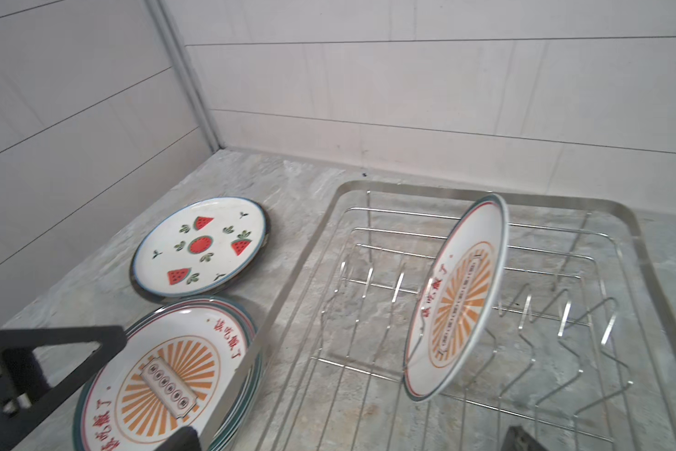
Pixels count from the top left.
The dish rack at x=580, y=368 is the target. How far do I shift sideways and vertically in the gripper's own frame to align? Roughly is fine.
Right by 0.25 meters, down by 0.14 meters.

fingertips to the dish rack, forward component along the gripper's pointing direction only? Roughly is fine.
About 0.18 meters.

